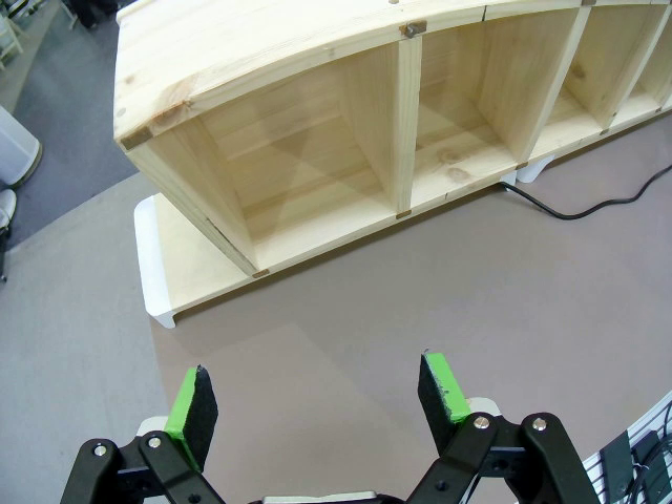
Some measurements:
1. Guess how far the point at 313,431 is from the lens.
I'd estimate 447 millimeters.
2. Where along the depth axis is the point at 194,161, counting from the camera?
Roughly 340 millimeters from the viewpoint.
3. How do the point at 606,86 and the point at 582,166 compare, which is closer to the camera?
The point at 606,86 is closest.
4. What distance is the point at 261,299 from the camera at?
That's 531 millimeters.
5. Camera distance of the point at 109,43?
Close to 2508 millimeters.
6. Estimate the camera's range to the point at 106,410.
About 1275 millimeters.
